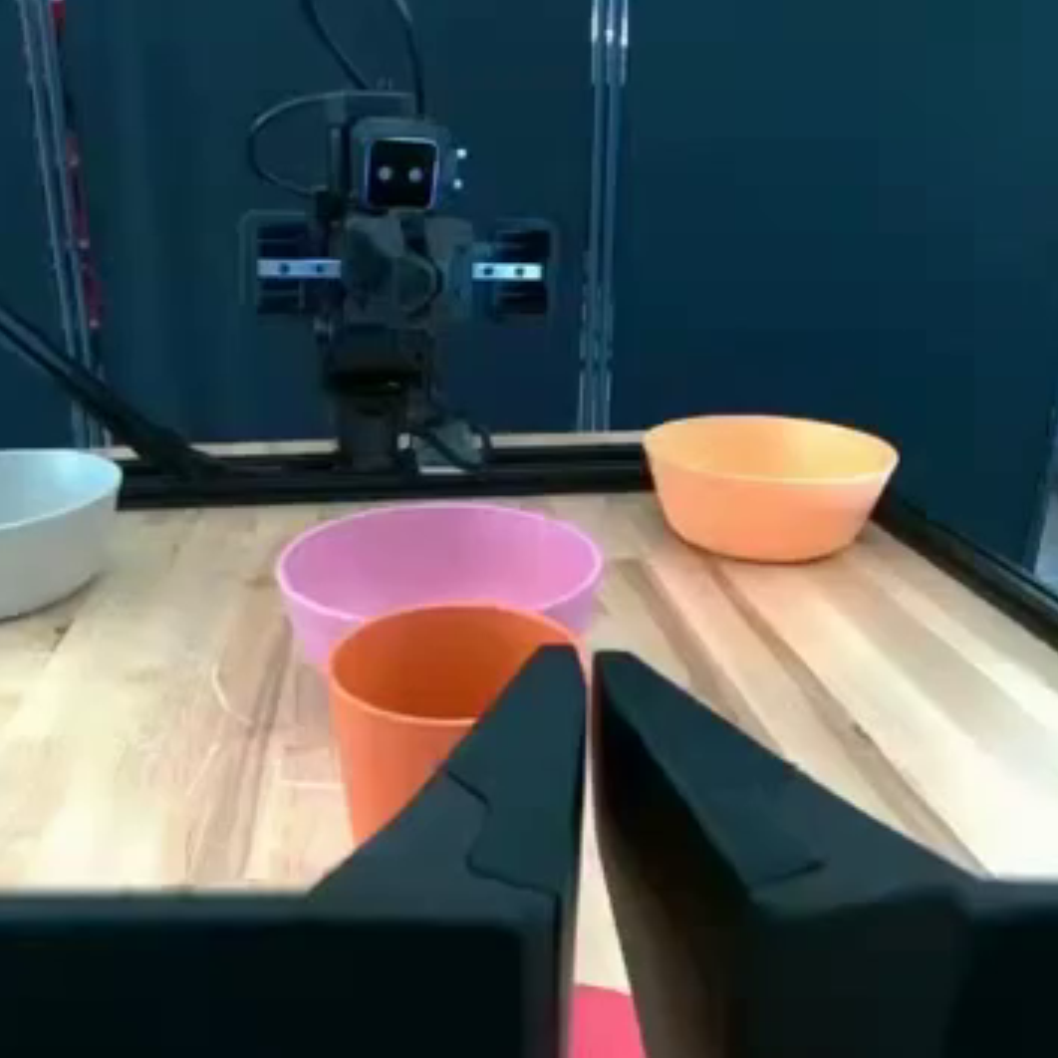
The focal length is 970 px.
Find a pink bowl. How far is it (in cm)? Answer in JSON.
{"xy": [452, 551], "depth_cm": 52.5}
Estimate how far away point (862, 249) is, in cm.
132.6
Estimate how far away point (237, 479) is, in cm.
75.1
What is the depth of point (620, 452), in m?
0.826
